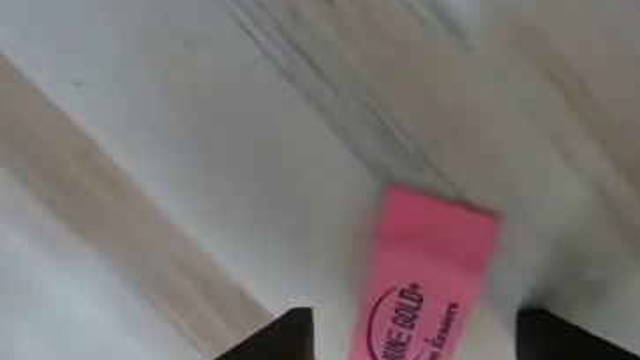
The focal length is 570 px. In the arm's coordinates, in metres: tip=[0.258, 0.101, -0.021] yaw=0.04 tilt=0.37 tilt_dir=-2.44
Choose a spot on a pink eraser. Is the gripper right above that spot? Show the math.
Pink eraser: at (434, 237)
Spot straight below the gripper: (426, 325)
Offset right in the picture ~ 0.001 m
Offset up in the picture ~ 0.020 m
Picture right, in the arm's axes = (cos(yaw), sin(yaw)) = (cos(0.04), sin(0.04)) = (0.999, 0.040)
Picture up, in the arm's axes = (-sin(yaw), cos(yaw)) = (-0.040, 0.999)
Move = offset right * picture right + offset up * picture up = 0.001 * (0.999, 0.040) + 0.020 * (-0.040, 0.999) = (0.000, 0.020) m
New position = tip + move = (0.258, 0.101) + (0.000, 0.020) = (0.258, 0.121) m
Distance to move = sqrt(0.000**2 + 0.020**2) = 0.02000 m
Lined up (within 0.02 m)? 0.02000 >= 0.02, so no
